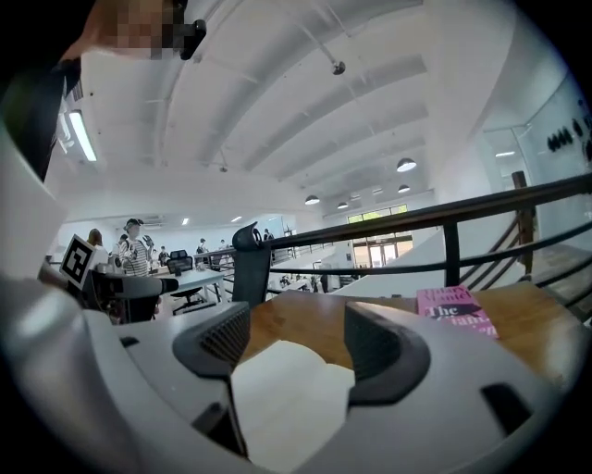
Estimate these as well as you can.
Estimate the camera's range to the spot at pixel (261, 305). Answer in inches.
22.2 in.
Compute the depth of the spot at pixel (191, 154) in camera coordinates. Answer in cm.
282.3 cm.
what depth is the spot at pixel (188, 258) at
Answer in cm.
237.4 cm.
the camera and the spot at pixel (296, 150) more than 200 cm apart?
Yes.
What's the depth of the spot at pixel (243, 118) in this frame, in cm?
224.5 cm.
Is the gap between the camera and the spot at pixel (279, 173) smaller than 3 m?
No.
